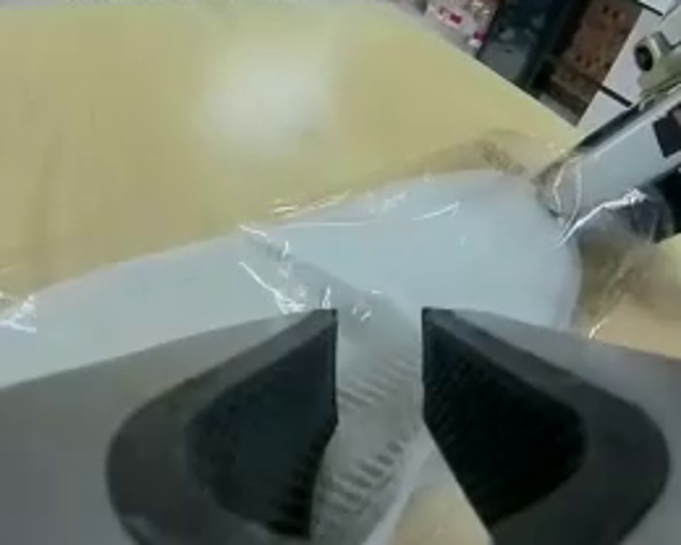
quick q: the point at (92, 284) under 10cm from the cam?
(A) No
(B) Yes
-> A
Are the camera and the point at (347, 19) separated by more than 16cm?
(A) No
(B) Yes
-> B
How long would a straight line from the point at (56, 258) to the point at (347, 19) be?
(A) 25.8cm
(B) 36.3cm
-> B
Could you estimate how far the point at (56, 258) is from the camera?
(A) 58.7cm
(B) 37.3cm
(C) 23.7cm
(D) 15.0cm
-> D
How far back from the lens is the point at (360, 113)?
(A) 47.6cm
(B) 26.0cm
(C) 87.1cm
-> B
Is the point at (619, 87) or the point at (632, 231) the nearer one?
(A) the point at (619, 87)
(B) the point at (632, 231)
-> B
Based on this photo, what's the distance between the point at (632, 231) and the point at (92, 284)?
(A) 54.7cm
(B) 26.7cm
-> B
